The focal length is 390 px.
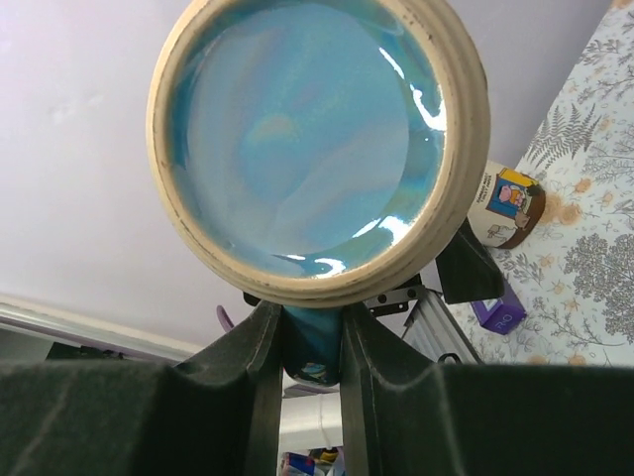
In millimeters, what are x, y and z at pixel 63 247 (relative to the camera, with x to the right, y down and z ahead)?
(-461, 9, 701)

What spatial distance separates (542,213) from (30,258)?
862 mm

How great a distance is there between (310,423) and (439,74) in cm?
43.2

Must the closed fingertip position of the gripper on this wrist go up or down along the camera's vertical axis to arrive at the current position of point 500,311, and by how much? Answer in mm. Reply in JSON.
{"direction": "down", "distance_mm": 72}

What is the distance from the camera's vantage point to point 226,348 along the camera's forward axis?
81mm

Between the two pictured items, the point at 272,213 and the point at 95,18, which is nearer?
the point at 272,213

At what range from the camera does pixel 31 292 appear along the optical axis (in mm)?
733

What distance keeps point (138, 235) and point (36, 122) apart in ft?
0.775

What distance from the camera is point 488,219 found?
21.21 inches

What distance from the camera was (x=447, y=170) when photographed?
81 millimetres

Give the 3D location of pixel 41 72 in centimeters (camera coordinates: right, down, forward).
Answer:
(-42.6, -26.1, 59.3)

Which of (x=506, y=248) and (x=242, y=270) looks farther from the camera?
(x=506, y=248)

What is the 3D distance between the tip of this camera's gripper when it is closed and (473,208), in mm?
443

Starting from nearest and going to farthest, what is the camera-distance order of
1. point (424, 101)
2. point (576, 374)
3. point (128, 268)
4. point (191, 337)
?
point (576, 374) < point (424, 101) < point (128, 268) < point (191, 337)

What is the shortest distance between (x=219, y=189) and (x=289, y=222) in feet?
0.064

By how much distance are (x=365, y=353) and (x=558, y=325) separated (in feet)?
1.541

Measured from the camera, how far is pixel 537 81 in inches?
24.69

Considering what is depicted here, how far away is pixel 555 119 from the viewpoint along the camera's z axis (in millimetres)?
579

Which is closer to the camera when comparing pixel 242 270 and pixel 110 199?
pixel 242 270

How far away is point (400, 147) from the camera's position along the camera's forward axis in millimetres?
86

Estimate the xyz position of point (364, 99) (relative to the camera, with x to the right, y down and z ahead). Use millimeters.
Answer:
(10, -32, 86)

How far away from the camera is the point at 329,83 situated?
86 millimetres

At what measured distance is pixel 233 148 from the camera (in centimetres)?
9.4

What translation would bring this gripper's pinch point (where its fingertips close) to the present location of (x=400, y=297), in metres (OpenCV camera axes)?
(0.056, 0.017, 0.107)

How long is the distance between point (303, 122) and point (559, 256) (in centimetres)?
50.5

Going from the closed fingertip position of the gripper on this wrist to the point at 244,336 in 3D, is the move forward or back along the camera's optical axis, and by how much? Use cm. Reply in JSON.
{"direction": "back", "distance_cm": 5.7}

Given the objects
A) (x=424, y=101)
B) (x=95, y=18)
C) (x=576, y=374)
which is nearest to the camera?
(x=576, y=374)
